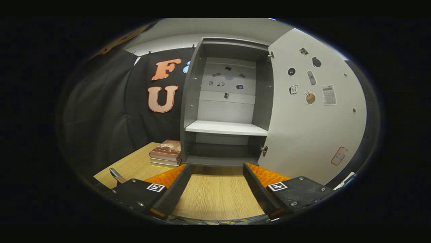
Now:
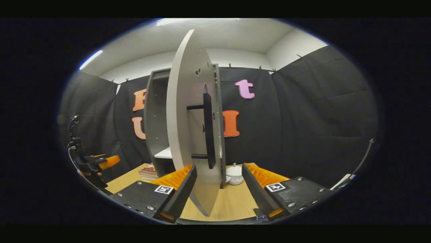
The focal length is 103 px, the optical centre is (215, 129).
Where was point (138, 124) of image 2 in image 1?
[155, 94]
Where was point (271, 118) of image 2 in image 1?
hidden
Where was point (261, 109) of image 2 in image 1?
hidden
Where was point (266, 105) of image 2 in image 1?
hidden
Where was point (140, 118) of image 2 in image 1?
[158, 88]
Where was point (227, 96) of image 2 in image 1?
hidden
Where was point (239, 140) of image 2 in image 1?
hidden
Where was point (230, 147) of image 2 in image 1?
hidden
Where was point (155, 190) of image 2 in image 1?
on the gripper
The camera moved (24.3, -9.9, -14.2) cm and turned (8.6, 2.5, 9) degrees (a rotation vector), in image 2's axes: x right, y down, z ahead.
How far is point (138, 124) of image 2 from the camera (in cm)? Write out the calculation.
Same point in image 1: (155, 94)
Lens distortion: too large to triangulate
Depth ≈ 90.0 cm
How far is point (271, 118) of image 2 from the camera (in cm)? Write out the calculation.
Same point in image 1: hidden, so can't triangulate
Depth ≈ 100.9 cm
